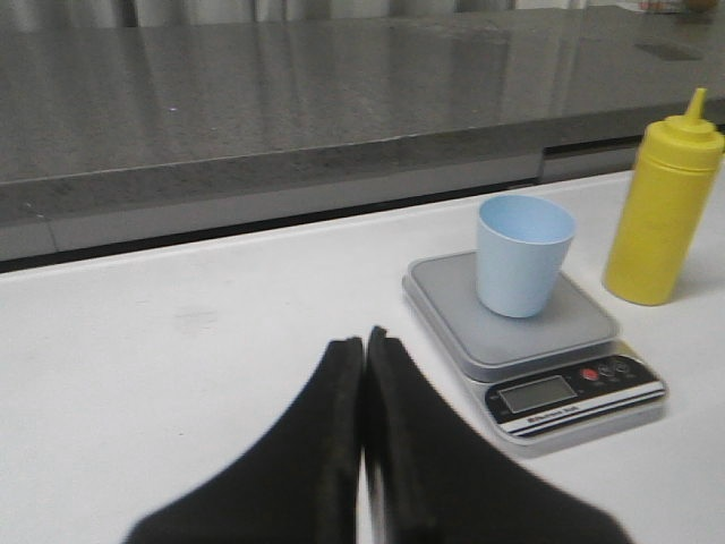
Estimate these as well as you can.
dist the scale at (532,333) to pixel (280,393)? Roughly is fine.
21cm.
Distance of the scale at (532,333) from the lens? Roughly is fine.
45cm.
Does pixel (395,371) appear closer to the camera than pixel (489,116) in this picture?
Yes.
Which is closer: pixel (317,319), pixel (20,124)?
Pixel (317,319).
Is pixel (280,393) nearer the camera than pixel (406,170) is?
Yes.
the depth at pixel (145,300)? Roughly is fine.
53cm.
